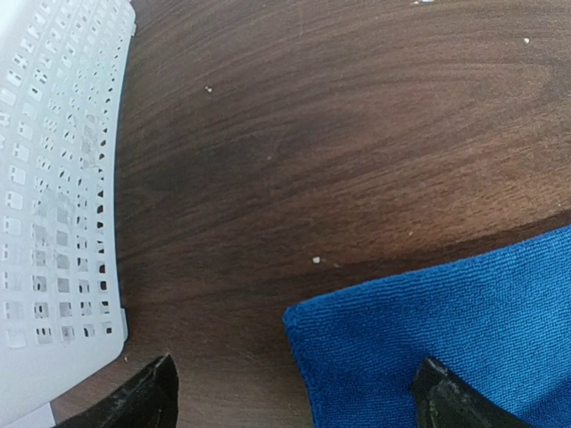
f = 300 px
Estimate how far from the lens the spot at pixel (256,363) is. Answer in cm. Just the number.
11.9
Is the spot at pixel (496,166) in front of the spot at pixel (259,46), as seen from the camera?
Yes
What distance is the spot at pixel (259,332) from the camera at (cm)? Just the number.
12.1
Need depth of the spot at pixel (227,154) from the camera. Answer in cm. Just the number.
14.0
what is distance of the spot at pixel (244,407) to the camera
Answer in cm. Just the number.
11.8
